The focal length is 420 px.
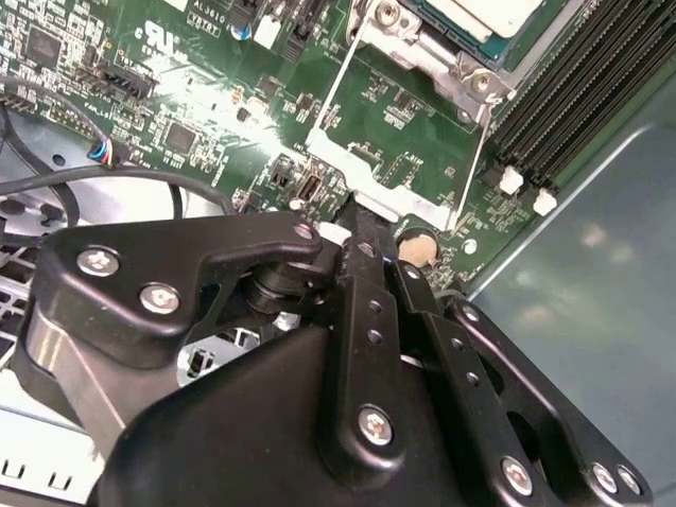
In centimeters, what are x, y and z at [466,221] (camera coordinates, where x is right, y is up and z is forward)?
(6.3, 1.6, 20.8)

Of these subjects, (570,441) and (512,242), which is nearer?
(570,441)

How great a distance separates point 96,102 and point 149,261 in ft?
0.441

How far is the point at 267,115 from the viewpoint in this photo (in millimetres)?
178

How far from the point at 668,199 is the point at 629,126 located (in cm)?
3.7

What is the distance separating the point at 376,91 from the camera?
0.567ft

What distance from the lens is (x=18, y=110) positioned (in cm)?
18.3

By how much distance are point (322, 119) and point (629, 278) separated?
0.529 ft

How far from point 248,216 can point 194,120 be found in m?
0.091

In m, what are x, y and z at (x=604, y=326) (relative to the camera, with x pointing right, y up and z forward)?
(0.140, -0.038, 0.219)

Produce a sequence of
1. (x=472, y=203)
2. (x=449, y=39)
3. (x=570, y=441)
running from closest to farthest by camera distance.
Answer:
1. (x=570, y=441)
2. (x=449, y=39)
3. (x=472, y=203)

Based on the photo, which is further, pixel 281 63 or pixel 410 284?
pixel 281 63

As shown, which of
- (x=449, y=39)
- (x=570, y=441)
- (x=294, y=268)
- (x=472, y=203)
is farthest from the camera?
(x=472, y=203)

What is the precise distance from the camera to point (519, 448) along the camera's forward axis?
0.073m

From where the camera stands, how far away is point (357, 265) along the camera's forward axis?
11.9cm

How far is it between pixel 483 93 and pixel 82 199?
0.650 feet

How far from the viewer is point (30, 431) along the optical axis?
163 mm

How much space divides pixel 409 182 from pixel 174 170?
0.353 ft

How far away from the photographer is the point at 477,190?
0.199 metres

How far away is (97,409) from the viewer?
63mm

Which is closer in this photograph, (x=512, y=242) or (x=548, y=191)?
(x=548, y=191)

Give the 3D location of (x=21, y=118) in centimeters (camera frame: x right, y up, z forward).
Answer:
(-14.2, 6.1, 18.6)

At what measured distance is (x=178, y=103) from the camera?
6.86 inches
